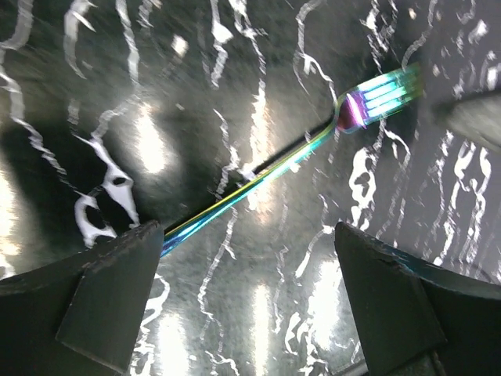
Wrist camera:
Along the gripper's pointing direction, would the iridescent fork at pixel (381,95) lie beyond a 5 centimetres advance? yes
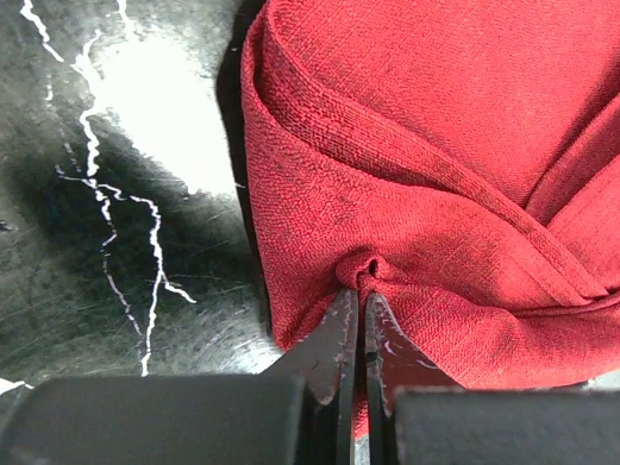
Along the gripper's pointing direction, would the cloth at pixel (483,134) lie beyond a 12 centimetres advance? no
